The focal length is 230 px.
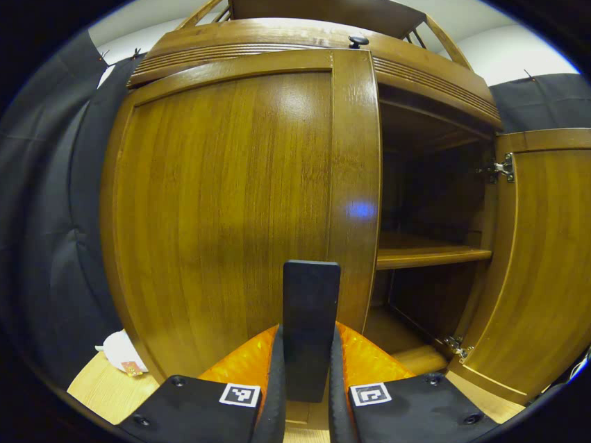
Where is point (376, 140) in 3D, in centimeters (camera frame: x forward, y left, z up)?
(14.3, -5.8, 6.7)

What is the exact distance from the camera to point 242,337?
0.641ft

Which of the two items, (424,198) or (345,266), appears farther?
(424,198)

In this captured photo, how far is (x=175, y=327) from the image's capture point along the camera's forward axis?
0.20 m

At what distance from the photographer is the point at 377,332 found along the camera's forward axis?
490mm

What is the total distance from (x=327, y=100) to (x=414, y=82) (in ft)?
0.58

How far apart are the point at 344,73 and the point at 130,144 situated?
23.0 cm

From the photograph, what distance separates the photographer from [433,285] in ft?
1.41

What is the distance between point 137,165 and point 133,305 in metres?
0.18

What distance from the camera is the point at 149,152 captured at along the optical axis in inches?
7.15

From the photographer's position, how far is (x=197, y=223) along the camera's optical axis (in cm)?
18.8

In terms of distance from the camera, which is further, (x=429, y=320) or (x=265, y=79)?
(x=429, y=320)

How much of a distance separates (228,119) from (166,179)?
87 millimetres

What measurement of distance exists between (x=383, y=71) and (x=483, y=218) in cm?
31.5

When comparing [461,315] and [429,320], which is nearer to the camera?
[461,315]

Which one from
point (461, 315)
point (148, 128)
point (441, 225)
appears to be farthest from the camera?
point (441, 225)

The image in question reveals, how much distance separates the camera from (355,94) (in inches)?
5.63

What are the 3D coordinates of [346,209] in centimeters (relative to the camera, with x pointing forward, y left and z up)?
(15.4, -3.6, 1.0)

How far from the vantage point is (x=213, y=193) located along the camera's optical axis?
0.18m

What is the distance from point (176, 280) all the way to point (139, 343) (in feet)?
0.52

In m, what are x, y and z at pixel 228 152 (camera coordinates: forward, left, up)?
(0.180, 0.059, 0.069)

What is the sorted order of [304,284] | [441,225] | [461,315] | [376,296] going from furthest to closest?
1. [376,296]
2. [441,225]
3. [461,315]
4. [304,284]

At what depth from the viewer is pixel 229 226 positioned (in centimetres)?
18.6
